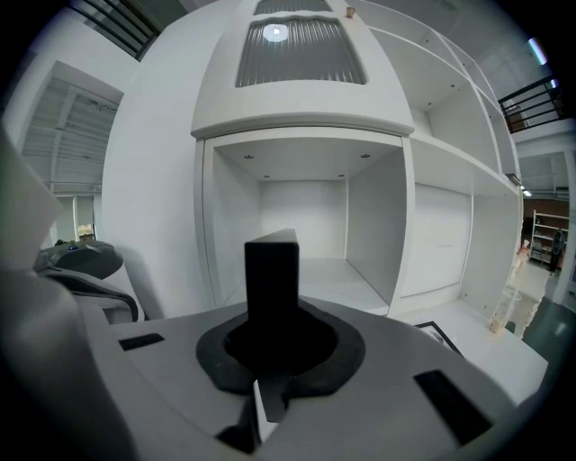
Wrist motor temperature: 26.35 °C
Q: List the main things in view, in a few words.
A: White cabinet, open compartments, ribbed panel door, grey gripper, black railings, background shelving
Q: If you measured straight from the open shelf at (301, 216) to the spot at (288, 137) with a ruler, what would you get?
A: 10.2 inches
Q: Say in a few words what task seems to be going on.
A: Unclear; perhaps reaching toward an empty cabinet compartment
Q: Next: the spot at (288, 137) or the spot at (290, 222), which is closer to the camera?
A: the spot at (288, 137)
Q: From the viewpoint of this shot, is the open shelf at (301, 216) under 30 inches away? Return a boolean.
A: true
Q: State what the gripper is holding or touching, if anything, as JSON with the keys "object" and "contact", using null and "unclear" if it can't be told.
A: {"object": null, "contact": "unclear"}
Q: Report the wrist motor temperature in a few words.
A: 26.35 °C
